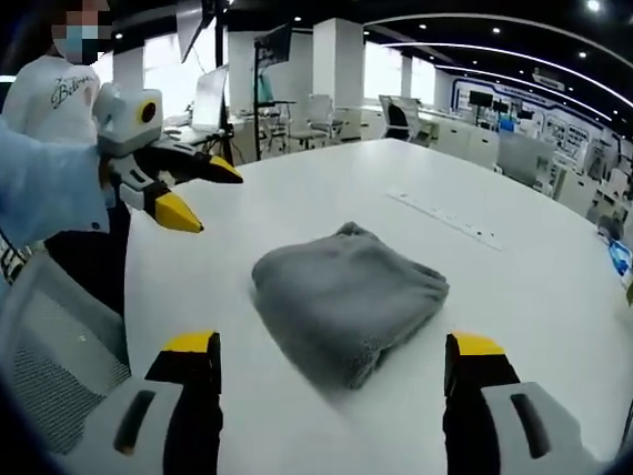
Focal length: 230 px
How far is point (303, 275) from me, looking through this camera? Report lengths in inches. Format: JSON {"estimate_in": 9.6}
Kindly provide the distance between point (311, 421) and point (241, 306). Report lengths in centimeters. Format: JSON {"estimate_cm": 15.9}
